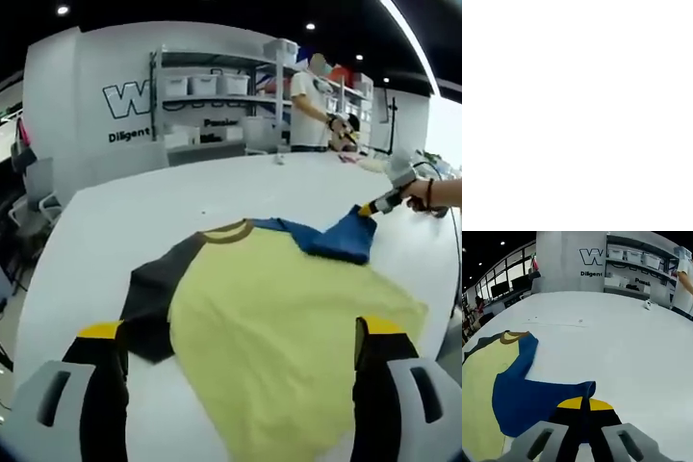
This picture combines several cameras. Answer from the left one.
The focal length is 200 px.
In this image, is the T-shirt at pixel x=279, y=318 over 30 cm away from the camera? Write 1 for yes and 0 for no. 0
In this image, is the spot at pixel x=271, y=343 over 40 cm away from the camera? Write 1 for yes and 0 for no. 0
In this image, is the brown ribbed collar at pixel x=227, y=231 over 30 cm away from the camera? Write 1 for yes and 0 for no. 1
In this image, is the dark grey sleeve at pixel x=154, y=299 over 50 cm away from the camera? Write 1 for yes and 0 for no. 0
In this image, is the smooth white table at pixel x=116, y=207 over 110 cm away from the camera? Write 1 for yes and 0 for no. 0
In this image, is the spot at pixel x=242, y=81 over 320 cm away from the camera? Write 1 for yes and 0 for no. 0
